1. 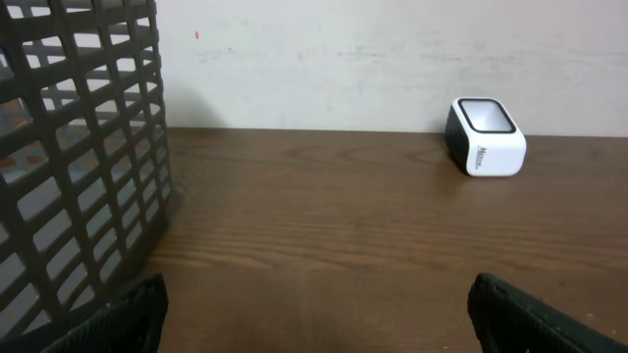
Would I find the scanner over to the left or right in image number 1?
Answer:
Right.
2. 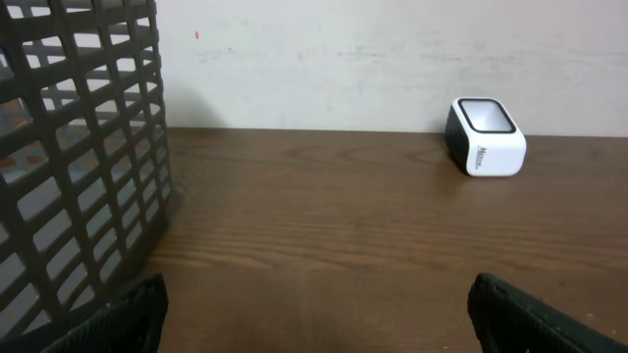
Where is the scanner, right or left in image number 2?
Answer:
Right.
